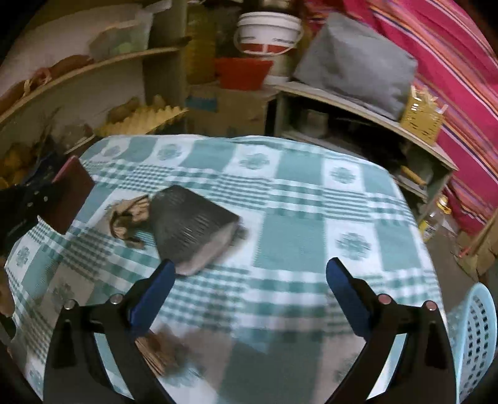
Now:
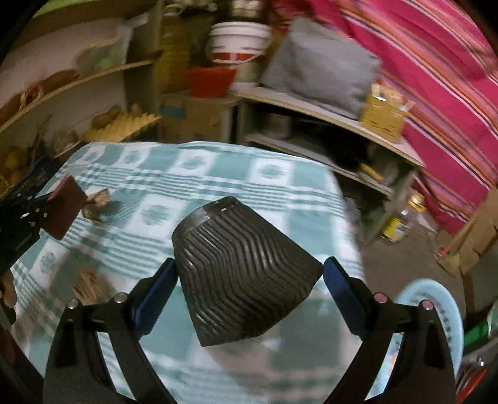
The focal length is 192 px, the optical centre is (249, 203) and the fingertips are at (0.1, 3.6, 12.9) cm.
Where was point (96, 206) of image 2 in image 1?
[134, 221]
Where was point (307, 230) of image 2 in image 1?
[394, 241]
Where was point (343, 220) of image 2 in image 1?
[417, 229]
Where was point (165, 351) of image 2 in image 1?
out of view
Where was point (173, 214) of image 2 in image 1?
[249, 229]
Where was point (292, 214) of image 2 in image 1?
[378, 225]
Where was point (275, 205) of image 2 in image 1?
[360, 215]
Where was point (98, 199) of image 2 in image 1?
[135, 211]
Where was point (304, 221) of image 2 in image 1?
[390, 232]
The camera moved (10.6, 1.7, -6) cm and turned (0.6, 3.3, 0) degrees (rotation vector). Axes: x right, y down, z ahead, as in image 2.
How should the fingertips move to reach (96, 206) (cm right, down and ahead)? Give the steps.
Match in image 1: (134, 221)
Lens distortion: too large to triangulate
Depth by eye ≈ 23.5 cm
Right of the camera ≈ -24.5 cm
Down from the camera ≈ 0.5 cm
Offset = (right, down, depth) − fingertips = (-24.5, 0.5, 23.5) − (0.1, 3.6, 12.9) = (-24.6, -3.1, 10.6) cm
Would closing now pinch that exact spot? no
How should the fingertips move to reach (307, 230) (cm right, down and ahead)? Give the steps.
Match in image 1: (394, 241)
Lens distortion: too large to triangulate
Depth by eye ≈ 28.1 cm
Right of the camera ≈ 8.8 cm
Down from the camera ≈ 4.0 cm
Offset = (right, down, depth) − fingertips = (8.8, 4.0, 28.1) − (0.1, 3.6, 12.9) = (8.7, 0.4, 15.2) cm
Would closing now pinch that exact spot? no
